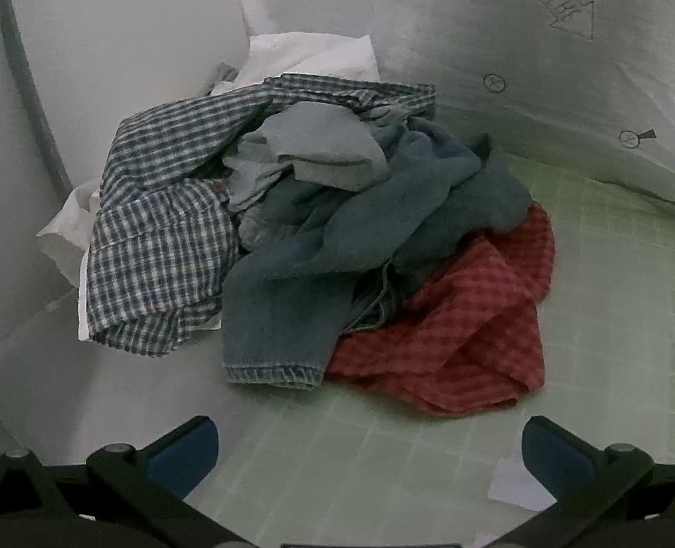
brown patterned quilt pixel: No brown patterned quilt in view.
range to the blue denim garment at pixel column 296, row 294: 40 centimetres.
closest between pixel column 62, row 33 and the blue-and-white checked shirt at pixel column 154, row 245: The blue-and-white checked shirt at pixel column 154, row 245.
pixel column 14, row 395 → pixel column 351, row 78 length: 55 centimetres.
